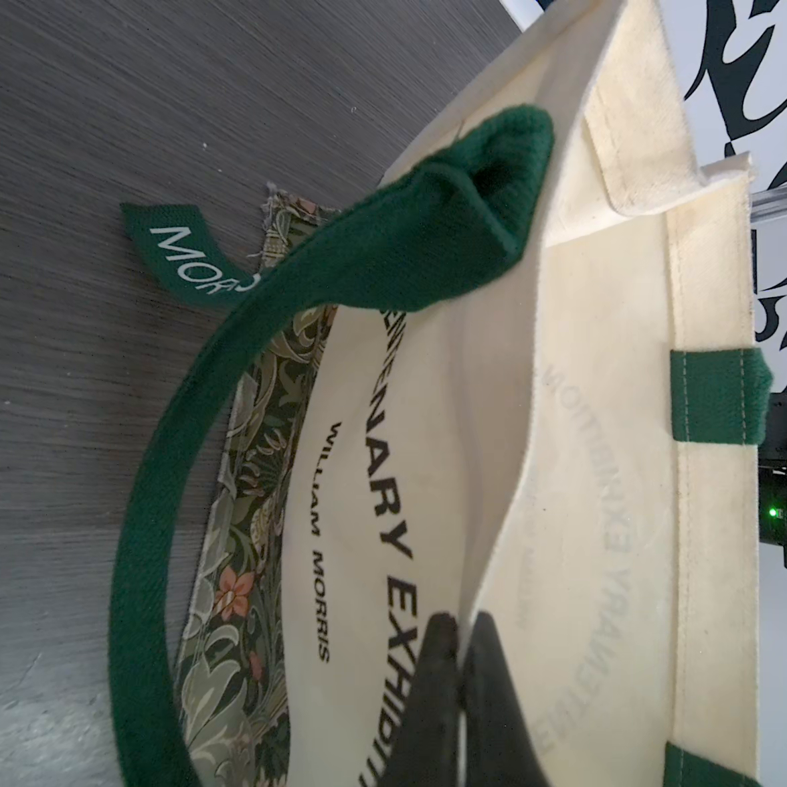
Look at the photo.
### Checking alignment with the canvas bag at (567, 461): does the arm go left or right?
right

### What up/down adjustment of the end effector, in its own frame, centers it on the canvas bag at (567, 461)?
3.8 centimetres down

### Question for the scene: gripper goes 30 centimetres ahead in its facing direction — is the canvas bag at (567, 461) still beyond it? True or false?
false

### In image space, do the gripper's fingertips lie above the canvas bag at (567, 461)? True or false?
false

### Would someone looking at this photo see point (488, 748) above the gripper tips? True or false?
false

